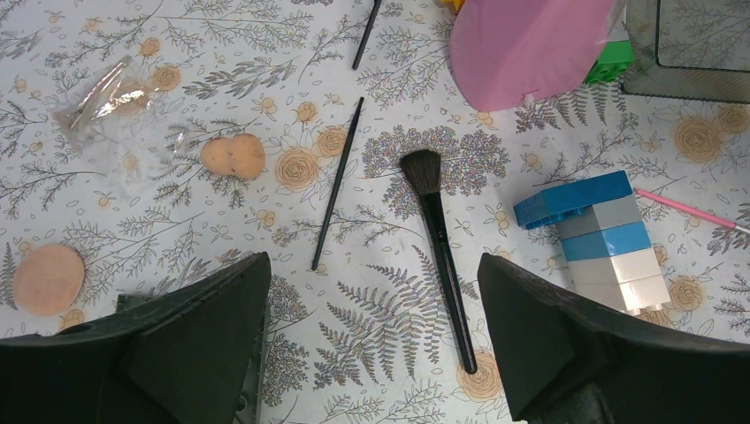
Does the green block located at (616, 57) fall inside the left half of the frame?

No

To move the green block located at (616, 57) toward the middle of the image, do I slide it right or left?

Left

